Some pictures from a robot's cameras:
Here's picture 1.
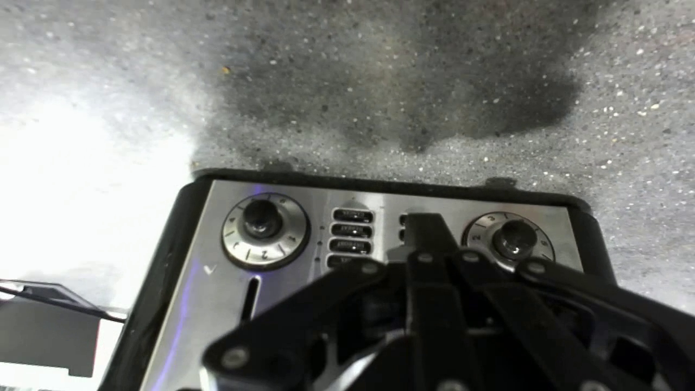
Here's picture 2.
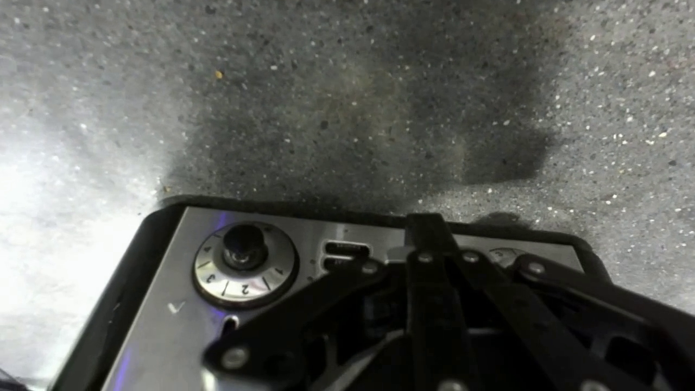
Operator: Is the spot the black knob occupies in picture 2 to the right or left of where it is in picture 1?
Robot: left
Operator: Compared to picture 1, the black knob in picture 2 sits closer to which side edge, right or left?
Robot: left
